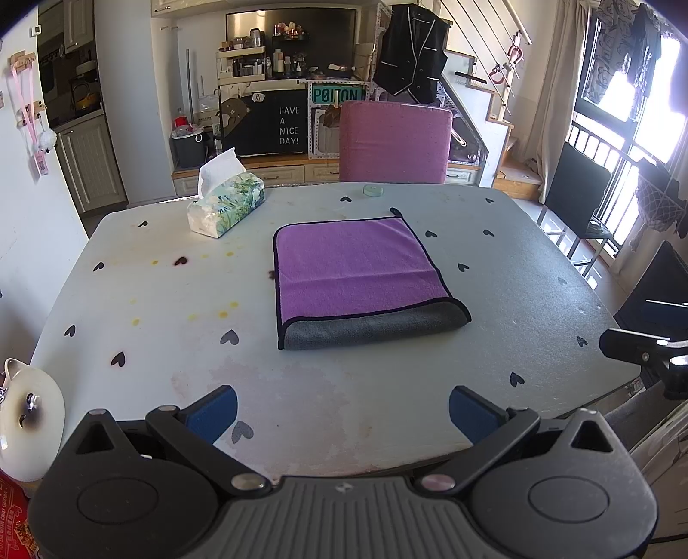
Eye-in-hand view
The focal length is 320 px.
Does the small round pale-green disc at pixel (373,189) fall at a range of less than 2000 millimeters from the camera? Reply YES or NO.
YES.
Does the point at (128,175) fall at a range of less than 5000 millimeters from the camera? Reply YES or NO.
YES.
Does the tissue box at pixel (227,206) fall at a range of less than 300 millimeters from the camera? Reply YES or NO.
NO.
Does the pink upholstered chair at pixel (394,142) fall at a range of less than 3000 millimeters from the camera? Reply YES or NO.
YES.
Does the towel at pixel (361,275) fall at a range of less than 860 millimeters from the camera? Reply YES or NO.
YES.
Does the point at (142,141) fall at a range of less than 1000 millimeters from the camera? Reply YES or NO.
NO.
